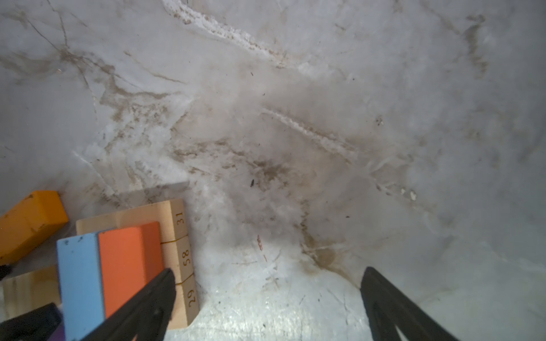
Prompt: Range to the orange-red block @ (129, 247) in mm?
Response: About 111 mm.

Prompt: In which direction and by how much should the end effector translate sideways to align with the orange-red block @ (129, 247) in mm?
Response: 79 mm to the left.

